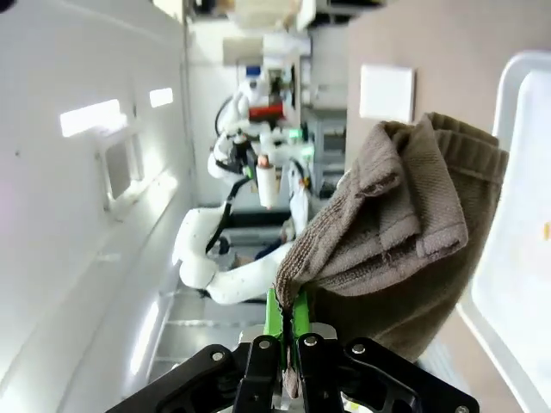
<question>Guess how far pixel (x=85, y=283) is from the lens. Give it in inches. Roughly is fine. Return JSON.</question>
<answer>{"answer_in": 86}</answer>
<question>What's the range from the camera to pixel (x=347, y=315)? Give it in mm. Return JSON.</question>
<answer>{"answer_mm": 136}</answer>
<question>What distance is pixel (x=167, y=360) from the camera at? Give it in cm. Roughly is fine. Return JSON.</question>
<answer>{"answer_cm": 315}</answer>
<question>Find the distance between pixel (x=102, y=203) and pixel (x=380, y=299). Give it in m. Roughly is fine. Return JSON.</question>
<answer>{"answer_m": 2.92}</answer>
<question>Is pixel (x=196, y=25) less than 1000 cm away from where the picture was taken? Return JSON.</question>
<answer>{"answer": true}</answer>
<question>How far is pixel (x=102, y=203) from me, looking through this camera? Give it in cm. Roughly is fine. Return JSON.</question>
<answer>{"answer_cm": 257}</answer>
